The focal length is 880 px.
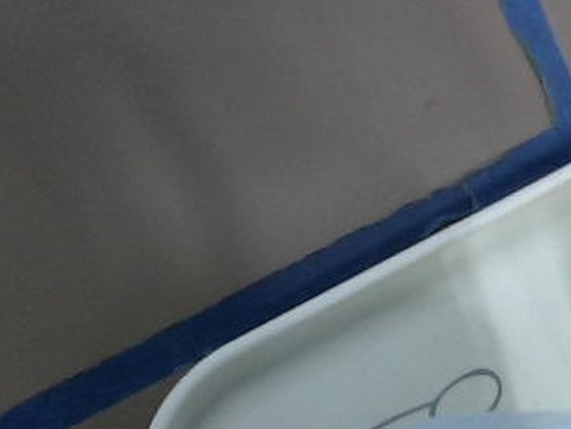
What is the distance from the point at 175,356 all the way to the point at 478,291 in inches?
2.87

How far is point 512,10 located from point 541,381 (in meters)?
0.090

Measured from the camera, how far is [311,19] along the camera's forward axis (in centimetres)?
20.2

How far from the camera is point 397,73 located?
206 millimetres

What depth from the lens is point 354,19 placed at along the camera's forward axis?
0.204 metres

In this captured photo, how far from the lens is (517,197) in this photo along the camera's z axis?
0.659ft

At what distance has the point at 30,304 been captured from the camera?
0.636 ft

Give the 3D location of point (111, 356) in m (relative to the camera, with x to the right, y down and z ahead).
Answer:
(-0.039, 0.032, 0.198)

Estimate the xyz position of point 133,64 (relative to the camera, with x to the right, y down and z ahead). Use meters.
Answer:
(-0.033, -0.033, 0.196)

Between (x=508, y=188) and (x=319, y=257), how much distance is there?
0.164 ft

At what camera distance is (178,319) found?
200 mm

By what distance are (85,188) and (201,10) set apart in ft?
0.153

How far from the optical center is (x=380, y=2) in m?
0.205

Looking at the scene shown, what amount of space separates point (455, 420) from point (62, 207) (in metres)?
0.100

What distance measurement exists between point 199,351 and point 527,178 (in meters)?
0.089

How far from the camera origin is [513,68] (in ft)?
0.691

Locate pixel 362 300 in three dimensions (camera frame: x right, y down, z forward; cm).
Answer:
(1.8, 2.0, 19.9)

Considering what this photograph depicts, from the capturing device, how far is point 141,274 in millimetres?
198
